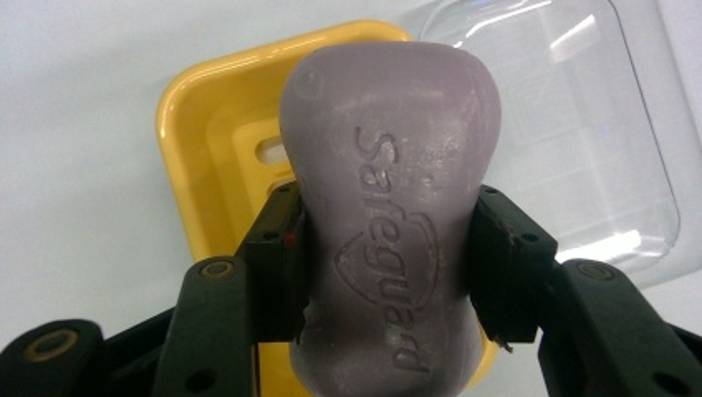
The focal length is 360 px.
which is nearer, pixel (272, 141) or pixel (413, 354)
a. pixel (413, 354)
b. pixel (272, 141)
a. pixel (413, 354)
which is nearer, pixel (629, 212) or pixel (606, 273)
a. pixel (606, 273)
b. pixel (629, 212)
a. pixel (606, 273)
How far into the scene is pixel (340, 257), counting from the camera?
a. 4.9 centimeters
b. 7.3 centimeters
b. 7.3 centimeters
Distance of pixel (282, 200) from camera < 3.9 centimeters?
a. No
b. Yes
a. No
